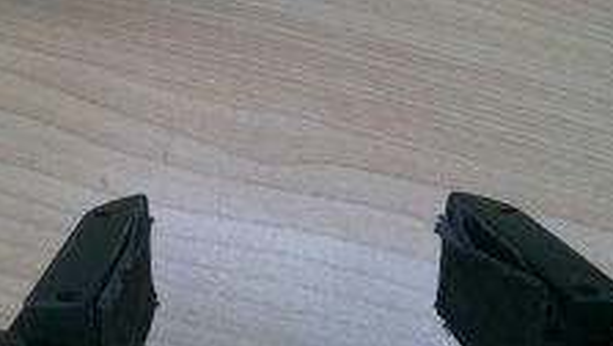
the surface at (537, 204) depth from viewpoint ... 15.8 centimetres.
the surface at (490, 59) depth from viewpoint ... 19.0 centimetres.
the surface at (545, 218) depth from viewpoint ... 15.6 centimetres.
